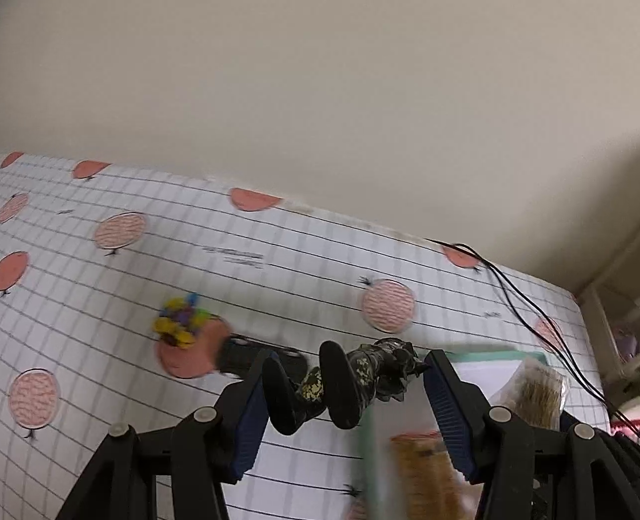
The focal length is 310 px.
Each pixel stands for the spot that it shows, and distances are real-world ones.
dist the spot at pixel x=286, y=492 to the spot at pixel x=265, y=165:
36.1 cm
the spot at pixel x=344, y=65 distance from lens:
29.8 cm
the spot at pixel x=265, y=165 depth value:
38.4 cm
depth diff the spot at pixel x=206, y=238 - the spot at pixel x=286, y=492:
14.5 cm
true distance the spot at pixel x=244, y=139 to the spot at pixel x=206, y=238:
13.9 cm
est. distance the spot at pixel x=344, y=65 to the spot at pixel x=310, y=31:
5.8 cm
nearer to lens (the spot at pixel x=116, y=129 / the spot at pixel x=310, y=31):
The spot at pixel x=310, y=31
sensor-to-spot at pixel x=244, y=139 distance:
36.4 cm
